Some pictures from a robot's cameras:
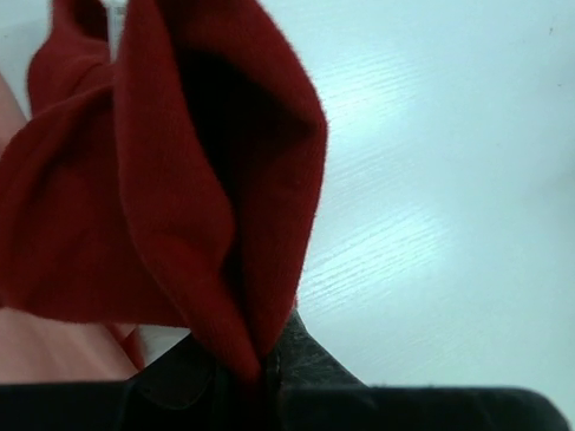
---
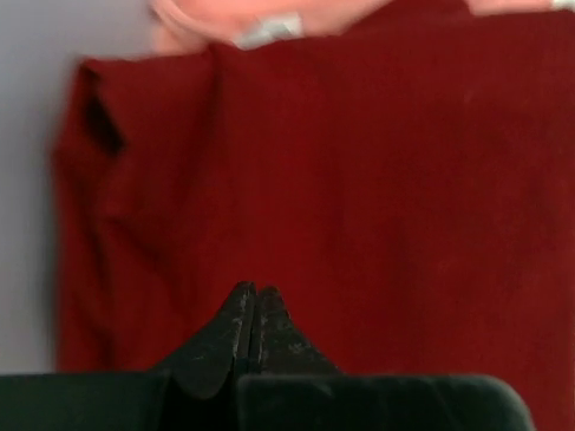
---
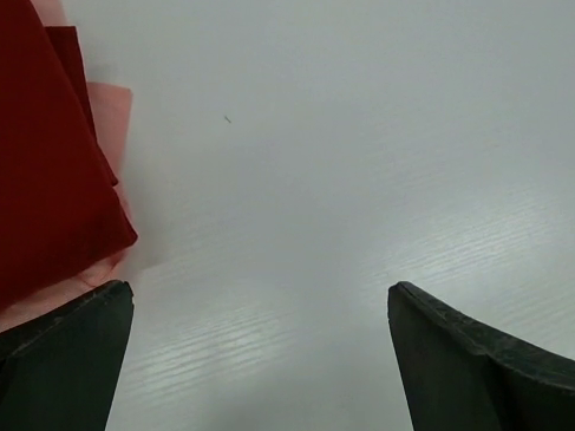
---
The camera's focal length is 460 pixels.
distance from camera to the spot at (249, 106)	325 mm
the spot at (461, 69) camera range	342 mm
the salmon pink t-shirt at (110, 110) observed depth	314 mm
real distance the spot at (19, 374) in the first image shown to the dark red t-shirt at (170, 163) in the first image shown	246 mm
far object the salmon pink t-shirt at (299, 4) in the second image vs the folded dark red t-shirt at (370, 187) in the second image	the salmon pink t-shirt
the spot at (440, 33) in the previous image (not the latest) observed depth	204 mm
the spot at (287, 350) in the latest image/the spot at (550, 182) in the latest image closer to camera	the spot at (287, 350) in the latest image
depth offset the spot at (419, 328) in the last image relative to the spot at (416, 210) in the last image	-186 mm
